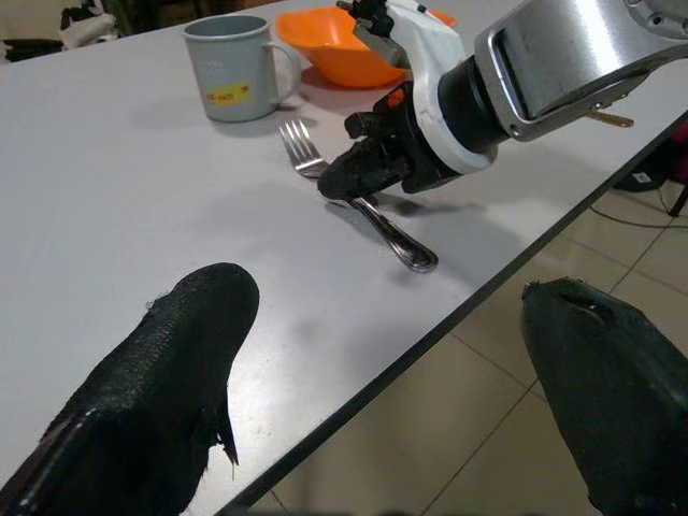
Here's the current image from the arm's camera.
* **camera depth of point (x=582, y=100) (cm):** 18.1
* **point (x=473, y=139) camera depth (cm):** 22.1
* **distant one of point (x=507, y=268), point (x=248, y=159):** point (x=248, y=159)
